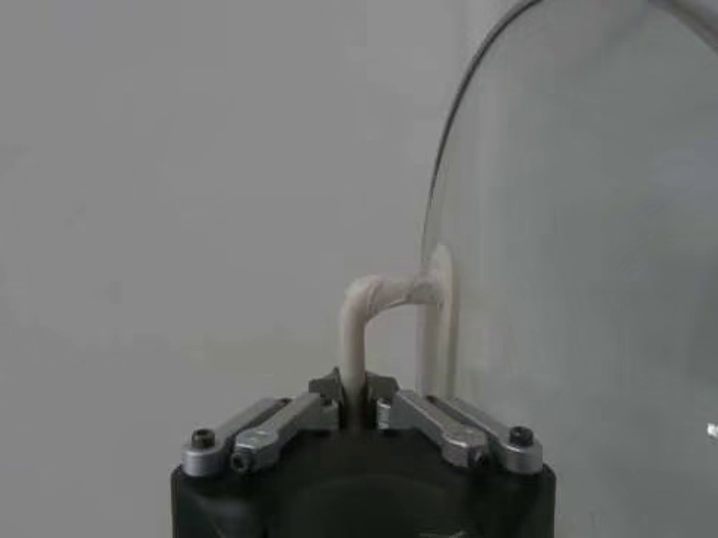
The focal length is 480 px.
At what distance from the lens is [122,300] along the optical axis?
0.49 m

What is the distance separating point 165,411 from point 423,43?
0.47m

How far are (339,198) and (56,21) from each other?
33.5 cm

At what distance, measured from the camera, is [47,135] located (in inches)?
18.24

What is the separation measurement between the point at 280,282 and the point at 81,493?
0.32 metres

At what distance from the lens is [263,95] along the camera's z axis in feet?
1.60

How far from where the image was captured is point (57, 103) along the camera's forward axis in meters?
0.46

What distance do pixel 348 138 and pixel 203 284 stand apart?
21.7cm

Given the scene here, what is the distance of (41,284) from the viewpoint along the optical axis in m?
0.47

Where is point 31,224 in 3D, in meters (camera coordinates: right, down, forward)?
(-0.338, -0.046, 0.468)

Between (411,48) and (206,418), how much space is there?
0.45 metres

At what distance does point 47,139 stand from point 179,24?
6.99 inches

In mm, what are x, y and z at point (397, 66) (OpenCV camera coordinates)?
(38, -210, 503)

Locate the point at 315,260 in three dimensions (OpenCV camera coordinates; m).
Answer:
(-0.049, -0.009, 0.520)

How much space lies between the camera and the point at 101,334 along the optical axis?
19.17 inches

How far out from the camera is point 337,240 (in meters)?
0.52

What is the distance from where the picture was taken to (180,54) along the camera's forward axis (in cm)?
47.0

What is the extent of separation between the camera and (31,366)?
479 mm
